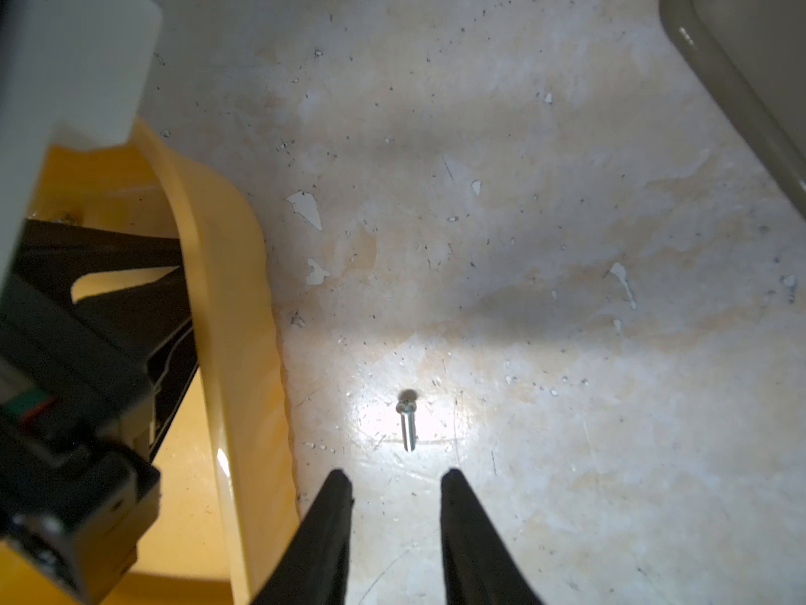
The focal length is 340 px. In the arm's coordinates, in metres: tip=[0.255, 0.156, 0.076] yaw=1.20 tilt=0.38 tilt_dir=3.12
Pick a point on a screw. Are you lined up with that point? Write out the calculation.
Screw: pixel (406, 408)
Spot straight below the gripper: (397, 395)
Error right in the picture ~ 0.005 m
Error up in the picture ~ -0.005 m
Picture right, in the arm's axes = (cos(yaw), sin(yaw)) = (cos(1.20), sin(1.20)) = (0.362, 0.932)
Picture up, in the arm's axes = (-sin(yaw), cos(yaw)) = (-0.932, 0.362)
Move = error right * picture right + error up * picture up = 0.005 * (0.362, 0.932) + (-0.005) * (-0.932, 0.362) = (0.006, 0.003) m
Target = tip + move = (0.255, 0.156) + (0.006, 0.003) = (0.261, 0.159) m
Length of the move = sqrt(0.006**2 + 0.003**2) = 0.007 m
Lined up (within 0.02 m)? 0.007 < 0.02, so yes
